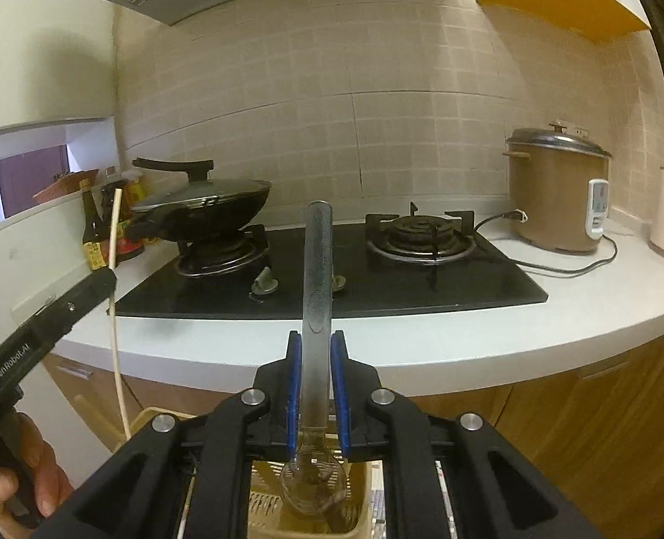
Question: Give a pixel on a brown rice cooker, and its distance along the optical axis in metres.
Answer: (x=558, y=193), 0.429 meters

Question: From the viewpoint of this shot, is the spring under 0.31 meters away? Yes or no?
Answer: spring not visible

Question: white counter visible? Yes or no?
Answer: yes

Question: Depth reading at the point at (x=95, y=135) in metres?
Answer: approx. 0.716 meters

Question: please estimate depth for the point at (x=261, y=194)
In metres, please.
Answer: approx. 0.528 meters

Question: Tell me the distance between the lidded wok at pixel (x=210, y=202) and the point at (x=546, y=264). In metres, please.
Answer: approx. 0.599 meters

